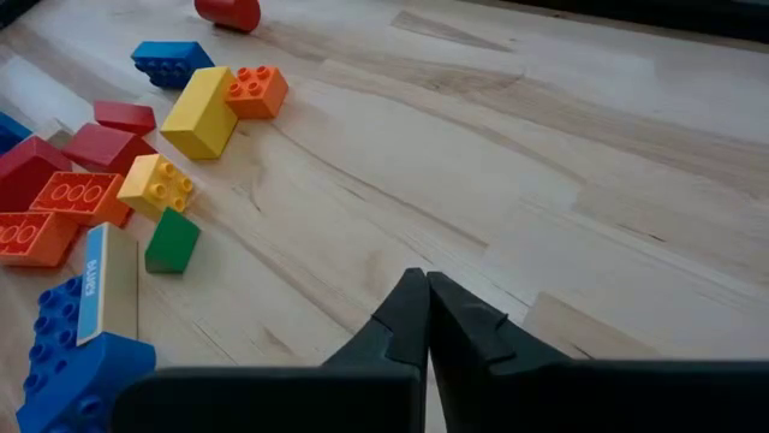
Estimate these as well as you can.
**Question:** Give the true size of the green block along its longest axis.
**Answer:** Best guess, 3.6 centimeters.

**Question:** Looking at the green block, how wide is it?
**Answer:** It's about 2.3 centimeters across.

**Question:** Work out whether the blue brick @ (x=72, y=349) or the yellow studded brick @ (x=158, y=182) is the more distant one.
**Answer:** The yellow studded brick lies farther out.

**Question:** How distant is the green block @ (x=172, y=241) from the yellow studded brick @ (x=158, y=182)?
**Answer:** approx 4.2 centimeters

